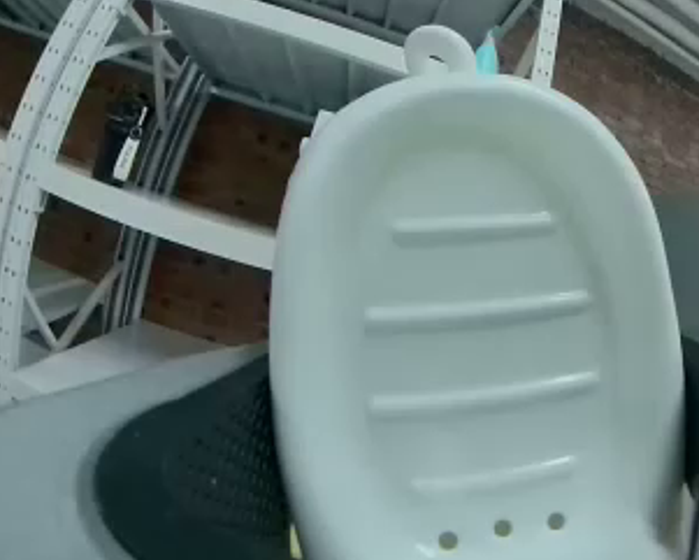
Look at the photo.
[request] Give me the range from the camera to the spot at <530, 10>.
[reply] 116 centimeters.
[request] Tell me how far into the scene the spot at <391, 31> sits, measured from the camera.
[reply] 110 centimeters.
[request] Tell me how far into the scene the spot at <665, 110> sits, measured from the camera.
[reply] 123 centimeters.
[request] Depth reading at the spot at <621, 82>?
[reply] 121 centimeters.
[request] From this vantage point, how far off is the spot at <175, 252>?
[reply] 127 centimeters.
[request] Depth of the spot at <238, 268> from the viewer?
[reply] 129 centimeters.
[request] i need the depth for the spot at <256, 101>
[reply] 118 centimeters.
